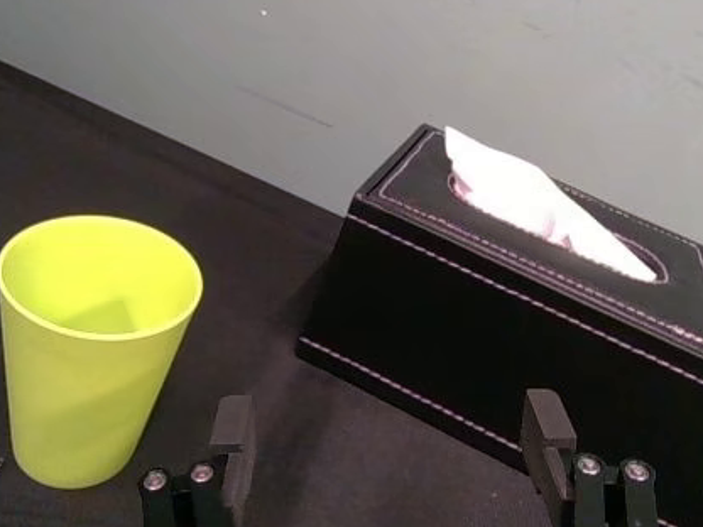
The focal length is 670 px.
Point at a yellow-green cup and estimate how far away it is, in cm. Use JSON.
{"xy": [98, 347], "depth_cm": 19.1}
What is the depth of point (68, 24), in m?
0.788
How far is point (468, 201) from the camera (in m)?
0.318
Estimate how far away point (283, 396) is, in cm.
30.5
